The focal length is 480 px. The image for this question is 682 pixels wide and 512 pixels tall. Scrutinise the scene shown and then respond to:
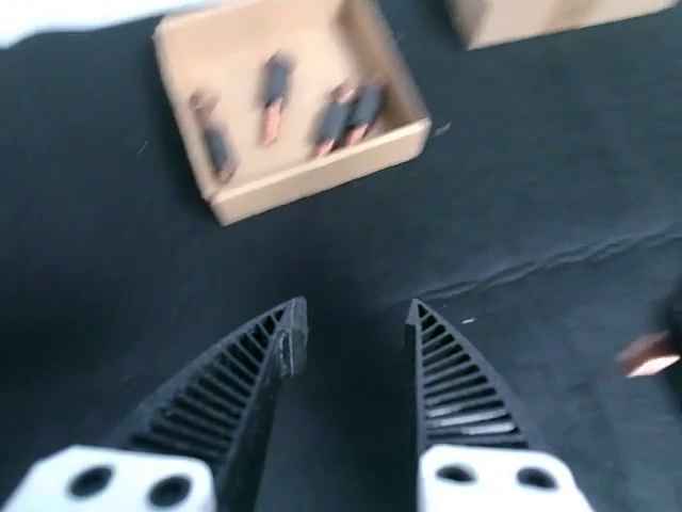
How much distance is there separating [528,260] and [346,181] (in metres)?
0.131

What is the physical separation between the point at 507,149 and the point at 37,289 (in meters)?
0.325

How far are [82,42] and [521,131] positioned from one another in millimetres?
327

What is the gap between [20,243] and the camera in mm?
310

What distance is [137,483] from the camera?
0.070 metres

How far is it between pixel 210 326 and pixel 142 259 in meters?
0.064

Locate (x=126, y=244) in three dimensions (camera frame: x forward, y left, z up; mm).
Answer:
(315, 133, 3)

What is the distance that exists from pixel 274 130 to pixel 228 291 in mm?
111

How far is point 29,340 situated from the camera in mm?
293

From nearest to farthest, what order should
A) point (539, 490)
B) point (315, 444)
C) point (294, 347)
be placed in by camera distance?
point (539, 490) < point (294, 347) < point (315, 444)

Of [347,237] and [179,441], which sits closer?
[179,441]

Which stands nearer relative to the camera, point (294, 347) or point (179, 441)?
point (179, 441)

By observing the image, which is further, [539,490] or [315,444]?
[315,444]

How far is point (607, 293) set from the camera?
31.5 centimetres

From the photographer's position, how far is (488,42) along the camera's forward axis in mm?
365

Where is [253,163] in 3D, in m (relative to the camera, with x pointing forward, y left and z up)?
(0.324, 0.053, 0.057)

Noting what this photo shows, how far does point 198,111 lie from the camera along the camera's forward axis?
1.058 feet

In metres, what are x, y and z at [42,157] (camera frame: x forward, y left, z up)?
(0.327, 0.194, 0.061)

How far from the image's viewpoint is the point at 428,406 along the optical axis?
0.088m

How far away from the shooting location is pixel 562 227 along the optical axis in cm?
32.9

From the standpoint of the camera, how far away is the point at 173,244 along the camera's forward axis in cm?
31.6

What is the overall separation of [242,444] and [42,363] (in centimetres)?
25.9

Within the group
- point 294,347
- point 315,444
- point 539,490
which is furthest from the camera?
point 315,444
